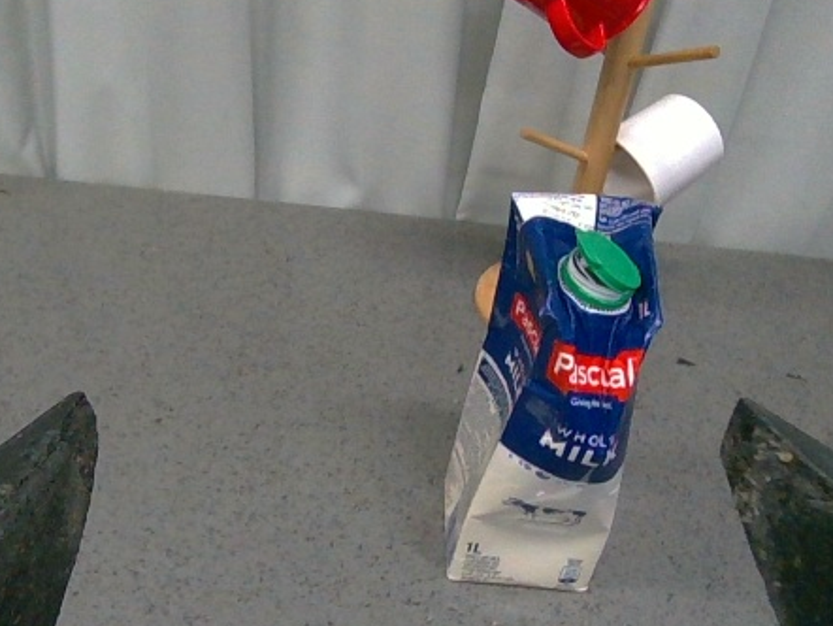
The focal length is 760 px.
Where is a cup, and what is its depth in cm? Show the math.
Location: (668, 142)
Endpoints: (630, 119), (684, 187)
Size in pixels = sqrt((684 - 630)^2 + (187 - 119)^2) = 87 px
True size ≈ 6.1 cm
Depth = focal length * true size / size in pixels = 760 * 6.1 / 87 = 53.3 cm
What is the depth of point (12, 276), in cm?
60.9
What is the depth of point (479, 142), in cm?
66.9
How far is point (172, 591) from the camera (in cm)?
38.3
